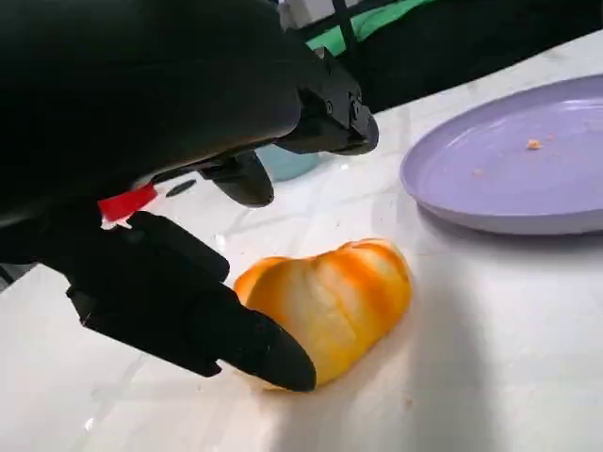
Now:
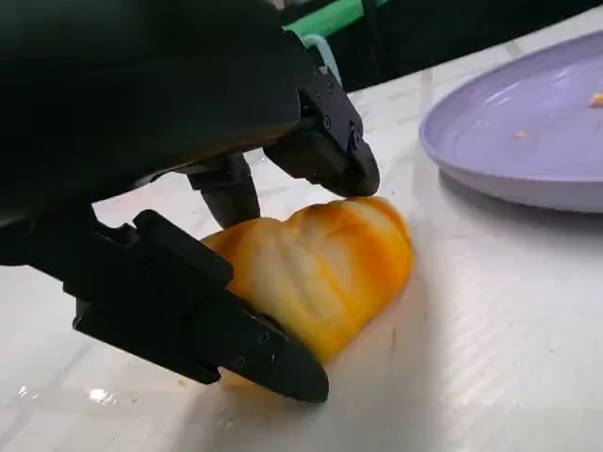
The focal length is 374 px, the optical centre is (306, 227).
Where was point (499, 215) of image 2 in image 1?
[460, 237]
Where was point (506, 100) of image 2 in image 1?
[465, 143]
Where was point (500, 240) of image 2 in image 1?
[460, 256]
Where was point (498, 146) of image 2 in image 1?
[459, 182]
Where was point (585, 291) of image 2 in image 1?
[512, 288]
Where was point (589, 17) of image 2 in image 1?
[530, 64]
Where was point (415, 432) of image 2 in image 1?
[409, 382]
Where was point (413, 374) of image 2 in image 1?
[405, 348]
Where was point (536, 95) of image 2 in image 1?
[487, 139]
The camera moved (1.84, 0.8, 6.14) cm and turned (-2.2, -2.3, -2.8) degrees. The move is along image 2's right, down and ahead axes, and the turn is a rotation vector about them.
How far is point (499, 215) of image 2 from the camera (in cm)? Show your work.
Match in image 1: (460, 237)
Lens distortion: small
With the camera's turn undone = (460, 237) rotated by (2.2, 2.3, 2.8) degrees = (477, 231)
Parallax in x = 477 − 499 = -22 px
Pixels from centre = 477 − 306 = 171 px
Depth = (focal length × move right − pixels from centre × move ahead) / parallax = (374 × 1.84 − 171 × 6.14) / (-22) = (688.16 − 1049.94) / (-22) = -361.78 / (-22) = 16.4 cm
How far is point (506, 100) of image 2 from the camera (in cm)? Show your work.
Match in image 1: (465, 143)
Lens distortion: small
With the camera's turn undone = (465, 143) rotated by (2.2, 2.3, 2.8) degrees = (489, 135)
Parallax in y = 135 − 100 = 35 px
Pixels from centre = 135 − 227 = -92 px
Depth = (focal length × move down − pixels from centre × move ahead) / parallax = (374 × 0.8 − (-92) × 6.14) / 35 = (299.2 − (-564.88)) / 35 = 864.08 / 35 = 24.7 cm
